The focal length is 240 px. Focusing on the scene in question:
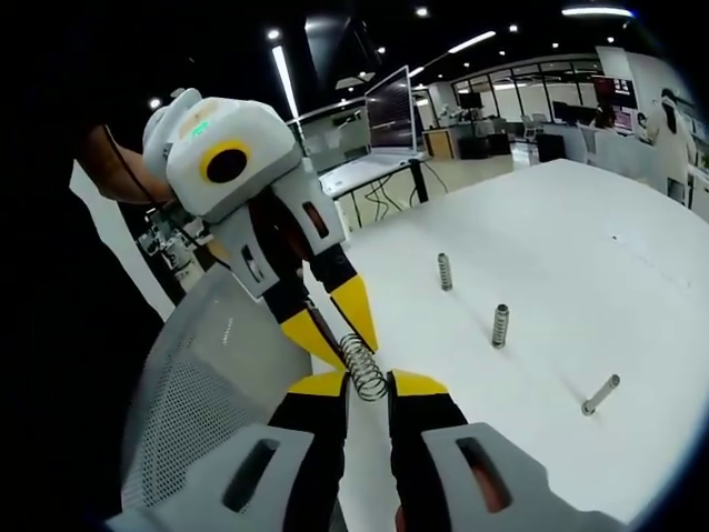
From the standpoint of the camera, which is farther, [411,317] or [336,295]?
[411,317]

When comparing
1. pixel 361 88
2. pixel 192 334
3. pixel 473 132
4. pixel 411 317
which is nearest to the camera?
pixel 192 334

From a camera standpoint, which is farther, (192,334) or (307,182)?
(192,334)

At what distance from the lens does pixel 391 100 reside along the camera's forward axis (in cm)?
52.5

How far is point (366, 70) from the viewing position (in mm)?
4033

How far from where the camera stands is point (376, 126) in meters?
0.692

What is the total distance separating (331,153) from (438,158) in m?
2.739

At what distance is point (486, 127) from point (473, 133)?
394mm

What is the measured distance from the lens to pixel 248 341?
0.952ft

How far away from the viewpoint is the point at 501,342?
0.211 metres

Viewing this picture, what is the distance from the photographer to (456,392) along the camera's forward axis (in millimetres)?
195

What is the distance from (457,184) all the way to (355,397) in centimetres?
338.5

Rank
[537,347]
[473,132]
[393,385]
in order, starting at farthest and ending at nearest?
[473,132] → [537,347] → [393,385]

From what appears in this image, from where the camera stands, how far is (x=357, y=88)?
4769 mm

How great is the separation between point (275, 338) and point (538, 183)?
80.4 cm

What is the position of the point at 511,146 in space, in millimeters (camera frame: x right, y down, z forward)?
(3414, -2672, 3823)

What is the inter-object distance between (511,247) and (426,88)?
646.9cm

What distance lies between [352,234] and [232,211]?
49.1cm

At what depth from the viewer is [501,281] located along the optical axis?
29.5cm

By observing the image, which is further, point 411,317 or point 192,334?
point 411,317

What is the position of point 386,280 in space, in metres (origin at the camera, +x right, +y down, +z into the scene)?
(0.054, 0.025, 0.402)

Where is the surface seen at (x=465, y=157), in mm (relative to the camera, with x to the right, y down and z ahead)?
(2310, -2320, 4202)

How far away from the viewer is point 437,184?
3.279m
